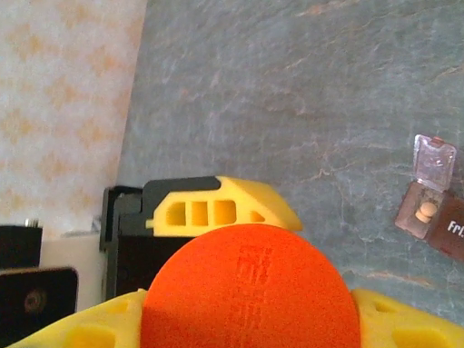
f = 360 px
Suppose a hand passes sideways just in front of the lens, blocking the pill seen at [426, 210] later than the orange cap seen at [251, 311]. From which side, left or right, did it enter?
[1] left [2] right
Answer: [1]
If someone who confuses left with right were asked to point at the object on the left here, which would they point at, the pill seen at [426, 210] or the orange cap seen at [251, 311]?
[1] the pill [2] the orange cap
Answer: [1]
